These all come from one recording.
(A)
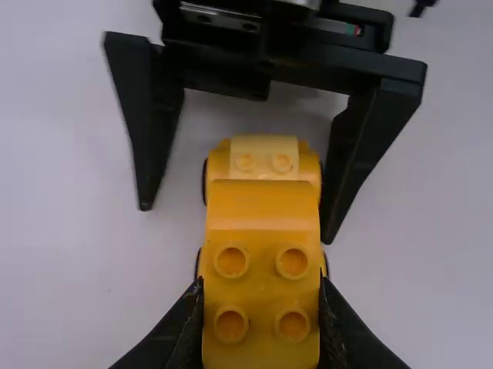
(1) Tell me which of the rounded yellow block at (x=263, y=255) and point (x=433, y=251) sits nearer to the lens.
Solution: The rounded yellow block at (x=263, y=255) is closest.
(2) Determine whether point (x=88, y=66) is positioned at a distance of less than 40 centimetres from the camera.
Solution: Yes
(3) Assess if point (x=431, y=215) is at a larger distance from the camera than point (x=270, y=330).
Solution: Yes
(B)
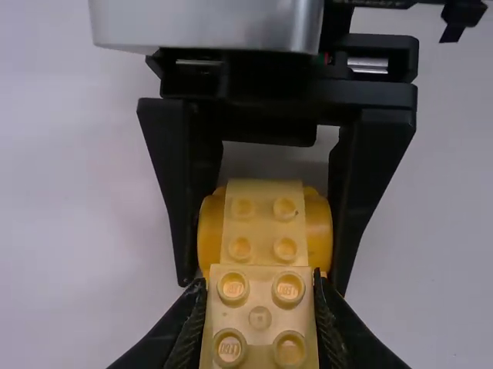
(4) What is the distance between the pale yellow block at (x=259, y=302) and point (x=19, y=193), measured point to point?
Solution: Approximately 15.8 centimetres.
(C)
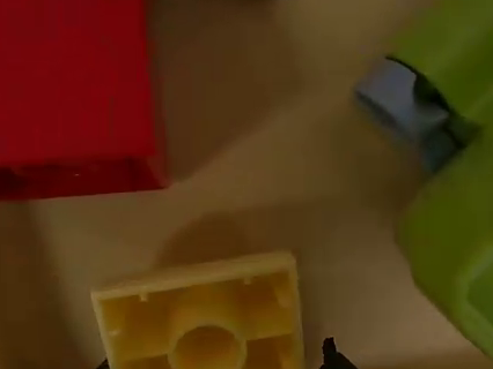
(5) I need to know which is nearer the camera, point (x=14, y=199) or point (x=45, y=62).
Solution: Point (x=45, y=62) is nearer the lens.
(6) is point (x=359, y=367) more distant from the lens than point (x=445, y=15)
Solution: Yes
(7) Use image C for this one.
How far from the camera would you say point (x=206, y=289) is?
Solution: 7.5 centimetres or so.
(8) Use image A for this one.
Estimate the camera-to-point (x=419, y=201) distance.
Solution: Roughly 17.4 centimetres from the viewpoint.
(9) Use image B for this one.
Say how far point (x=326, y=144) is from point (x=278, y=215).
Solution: Somewhere around 8.9 centimetres.
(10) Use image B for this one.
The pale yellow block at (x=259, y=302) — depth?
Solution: Its depth is about 9.1 centimetres.
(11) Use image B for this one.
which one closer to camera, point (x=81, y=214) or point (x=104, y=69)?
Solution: Point (x=81, y=214), I think.
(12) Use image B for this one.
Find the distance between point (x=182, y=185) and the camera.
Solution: 11.9 centimetres, roughly.
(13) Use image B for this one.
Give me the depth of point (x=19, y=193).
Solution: 16.8 centimetres, roughly.
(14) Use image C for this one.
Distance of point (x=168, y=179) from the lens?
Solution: 8.4 centimetres.
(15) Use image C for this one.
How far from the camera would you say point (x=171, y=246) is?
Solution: Around 9.1 centimetres.
